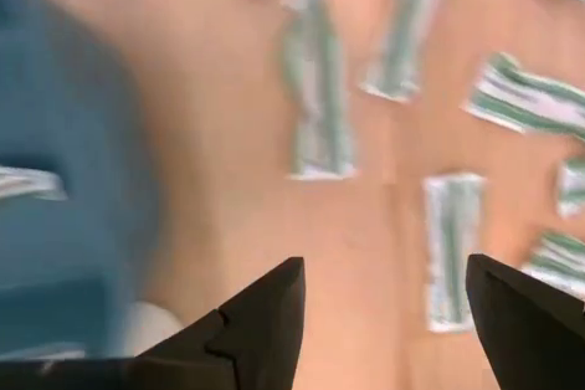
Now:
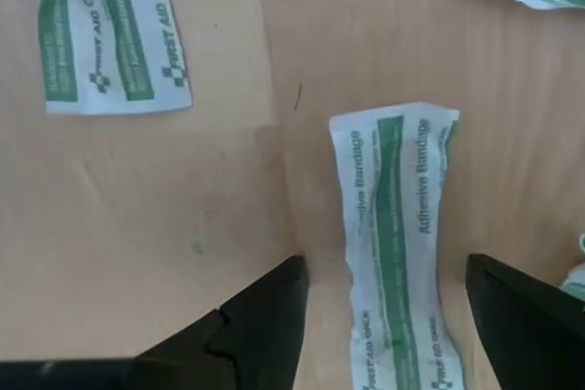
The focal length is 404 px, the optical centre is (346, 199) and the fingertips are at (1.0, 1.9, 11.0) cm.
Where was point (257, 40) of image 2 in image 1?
[390, 146]
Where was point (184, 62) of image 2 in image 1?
[354, 155]
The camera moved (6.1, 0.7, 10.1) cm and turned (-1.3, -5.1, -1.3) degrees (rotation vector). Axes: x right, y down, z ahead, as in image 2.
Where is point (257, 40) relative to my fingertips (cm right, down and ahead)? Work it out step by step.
In image 1: (390, 146)
Lens distortion: small
With the camera's turn undone = (390, 146) rotated by (1.3, 5.1, 1.3) degrees = (428, 137)
Disparity in x = 428 - 257 = 171 px
Pixels from centre = 428 - 346 = 82 px
Depth = (focal length * move right - pixels from centre * move ahead) / disparity = (404 * 6.1 - 82 * 10.1) / 171 = (2464.4 - 828.2) / 171 = 1636.2 / 171 = 9.6 cm
Right of the camera = (x - centre x) * depth / focal length = (257 - 346) * 9.6 / 404 = -2.1 cm
Down from the camera = (y - centre y) * depth / focal length = (40 - 199) * 9.6 / 404 = -3.8 cm
From the fingertips = (right, down, depth) - fingertips = (-2.1, -3.8, 9.6) - (1.0, 1.9, 11.0) = (-3.1, -5.7, -1.4) cm
If I closed now, would that point be between the fingertips? no
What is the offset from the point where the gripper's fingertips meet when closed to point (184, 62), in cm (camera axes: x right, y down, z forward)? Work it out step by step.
In image 1: (354, 155)
Lens distortion: small
With the camera's turn undone = (354, 155) rotated by (1.3, 5.1, 1.3) degrees = (391, 146)
Disparity in x = 391 - 184 = 207 px
Pixels from centre = 391 - 346 = 45 px
Depth = (focal length * move right - pixels from centre * move ahead) / disparity = (404 * 6.1 - 45 * 10.1) / 207 = (2464.4 - 454.5) / 207 = 2009.9 / 207 = 9.7 cm
Right of the camera = (x - centre x) * depth / focal length = (184 - 346) * 9.7 / 404 = -3.9 cm
Down from the camera = (y - centre y) * depth / focal length = (62 - 199) * 9.7 / 404 = -3.3 cm
From the fingertips = (right, down, depth) - fingertips = (-3.9, -3.3, 9.7) - (1.0, 1.9, 11.0) = (-4.9, -5.2, -1.3) cm
If I closed now, would that point be between the fingertips? no
